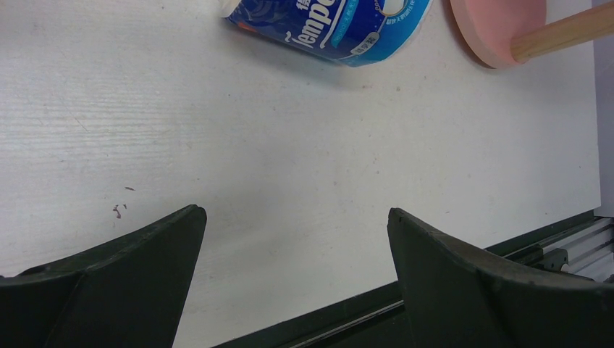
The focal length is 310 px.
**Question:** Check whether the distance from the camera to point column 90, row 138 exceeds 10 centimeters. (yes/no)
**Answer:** yes

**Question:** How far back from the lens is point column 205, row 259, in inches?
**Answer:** 8.9 inches

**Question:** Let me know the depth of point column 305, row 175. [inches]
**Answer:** 10.5 inches

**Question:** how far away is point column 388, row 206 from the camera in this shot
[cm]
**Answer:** 31.1 centimeters

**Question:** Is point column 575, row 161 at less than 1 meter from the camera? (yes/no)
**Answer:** yes

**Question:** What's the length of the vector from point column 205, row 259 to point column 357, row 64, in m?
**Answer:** 0.184 meters

